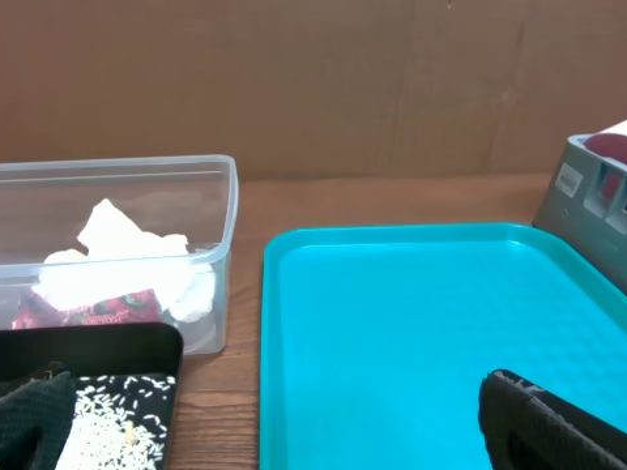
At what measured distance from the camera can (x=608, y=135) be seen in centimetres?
41.3

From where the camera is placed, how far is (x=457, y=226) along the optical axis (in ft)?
1.53

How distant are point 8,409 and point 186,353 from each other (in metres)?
0.25

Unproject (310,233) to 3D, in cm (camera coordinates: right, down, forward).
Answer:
(-0.4, -0.2, 45.3)

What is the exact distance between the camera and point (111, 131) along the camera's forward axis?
1.868 feet

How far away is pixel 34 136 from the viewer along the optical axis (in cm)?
56.5

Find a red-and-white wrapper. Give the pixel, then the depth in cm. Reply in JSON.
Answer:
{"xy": [86, 312], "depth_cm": 27.1}

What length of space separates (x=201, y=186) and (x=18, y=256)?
210 millimetres

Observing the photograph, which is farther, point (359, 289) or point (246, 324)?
point (359, 289)

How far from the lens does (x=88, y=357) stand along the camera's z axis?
0.28 meters

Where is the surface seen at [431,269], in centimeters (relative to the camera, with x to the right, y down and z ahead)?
(11.4, 3.4, 42.5)

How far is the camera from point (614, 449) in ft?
0.21

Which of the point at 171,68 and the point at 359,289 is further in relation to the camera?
the point at 171,68

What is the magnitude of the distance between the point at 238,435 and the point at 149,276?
116 millimetres

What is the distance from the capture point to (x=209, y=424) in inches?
10.60

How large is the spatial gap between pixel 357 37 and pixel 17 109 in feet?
1.52

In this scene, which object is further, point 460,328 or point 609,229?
point 609,229

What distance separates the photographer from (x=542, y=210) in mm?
496
